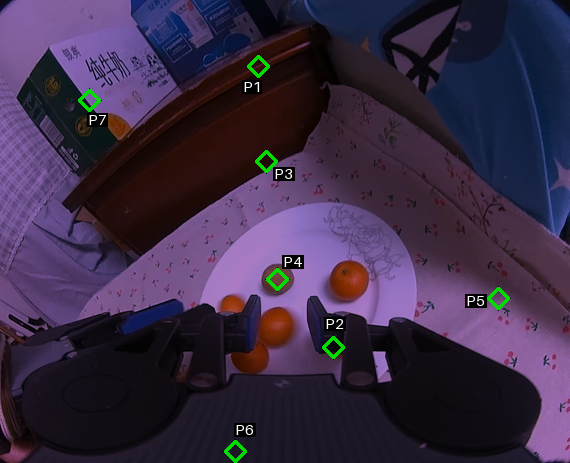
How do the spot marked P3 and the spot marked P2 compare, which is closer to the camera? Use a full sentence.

Between the spot marked P3 and the spot marked P2, the one more in the foreground is the spot marked P2.

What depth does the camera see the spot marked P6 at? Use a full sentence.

The camera sees the spot marked P6 at a depth of 3.5 cm.

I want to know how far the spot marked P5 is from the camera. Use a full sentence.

Seen from the camera, the spot marked P5 lies at a depth of 14.5 cm.

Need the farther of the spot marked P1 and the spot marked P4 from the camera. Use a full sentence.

Between the spot marked P4 and the spot marked P1, the one that lies farther from the camera is the spot marked P1.

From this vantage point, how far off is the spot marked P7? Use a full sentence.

The image puts the spot marked P7 at a depth of 25.6 cm.

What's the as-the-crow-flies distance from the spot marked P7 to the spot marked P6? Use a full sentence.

The real-world distance between the spot marked P7 and the spot marked P6 is approximately 41.0 cm.

